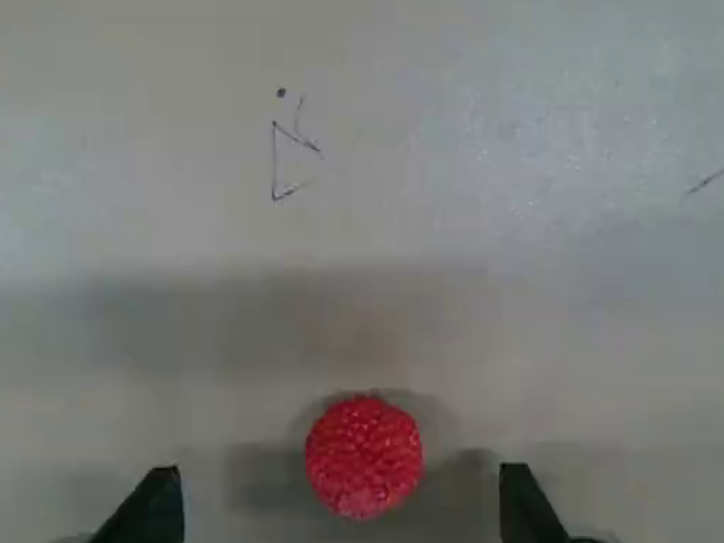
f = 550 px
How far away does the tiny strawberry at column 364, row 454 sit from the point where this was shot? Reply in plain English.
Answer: Maybe 14.2 centimetres.
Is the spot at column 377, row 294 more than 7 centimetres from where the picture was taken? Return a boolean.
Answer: true
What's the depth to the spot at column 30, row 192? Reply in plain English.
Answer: 16.1 centimetres.
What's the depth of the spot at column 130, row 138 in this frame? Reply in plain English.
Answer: Maybe 15.8 centimetres.
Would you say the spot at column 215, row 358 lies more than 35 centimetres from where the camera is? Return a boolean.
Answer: false
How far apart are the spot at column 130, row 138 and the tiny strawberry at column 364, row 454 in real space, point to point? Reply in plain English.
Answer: It comes to 10.9 centimetres.
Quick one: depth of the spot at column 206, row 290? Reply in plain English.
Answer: Estimated at 16.0 centimetres.
